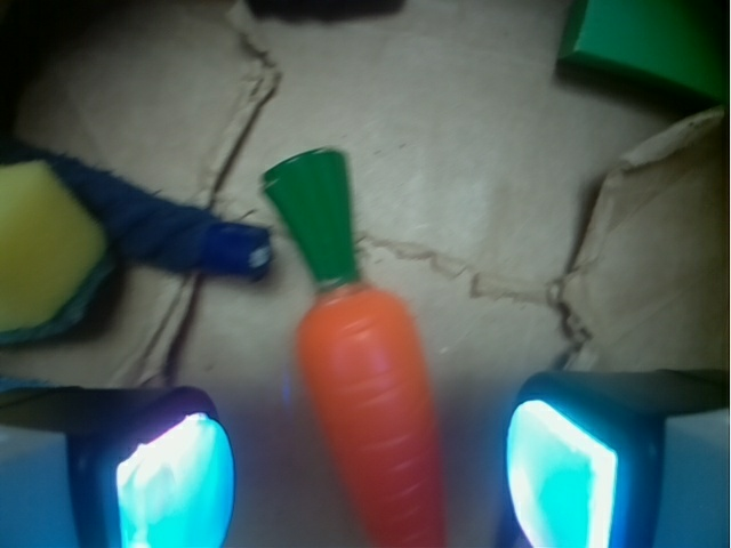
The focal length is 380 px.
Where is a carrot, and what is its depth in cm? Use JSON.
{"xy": [359, 347], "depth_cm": 8.3}
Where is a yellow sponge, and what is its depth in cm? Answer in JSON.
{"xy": [51, 240], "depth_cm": 7.2}
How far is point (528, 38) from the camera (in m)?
0.102
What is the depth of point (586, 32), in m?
0.089
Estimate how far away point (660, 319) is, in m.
0.101
